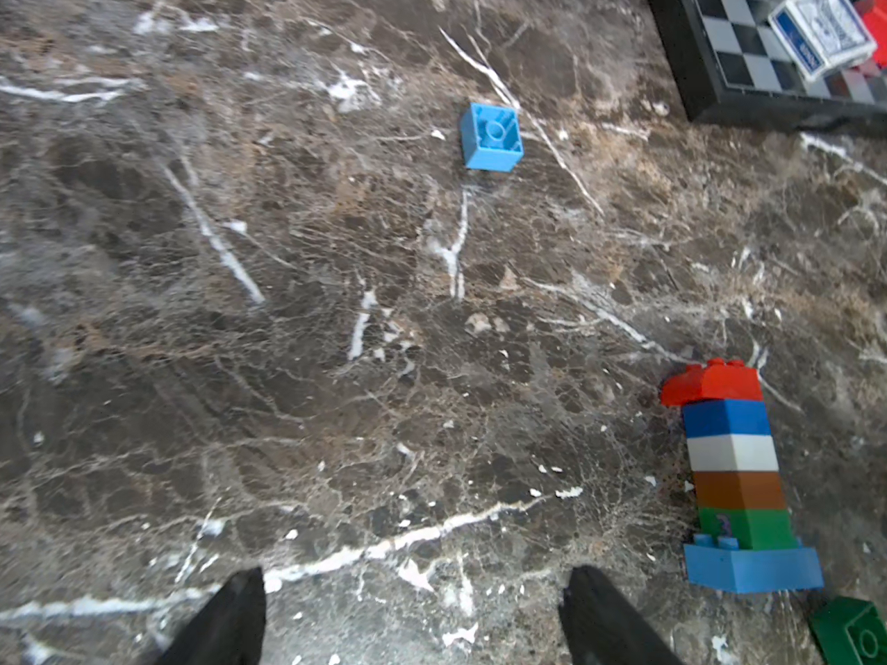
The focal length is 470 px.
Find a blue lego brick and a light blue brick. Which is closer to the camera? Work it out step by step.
Blue lego brick: at (491, 134), depth ≈ 30.2 cm
Light blue brick: at (736, 570), depth ≈ 24.7 cm
Comparison: 24.7 < 30.2
Closer to the camera: light blue brick
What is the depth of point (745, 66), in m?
0.387
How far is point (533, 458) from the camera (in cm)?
26.4
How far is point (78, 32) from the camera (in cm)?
25.5
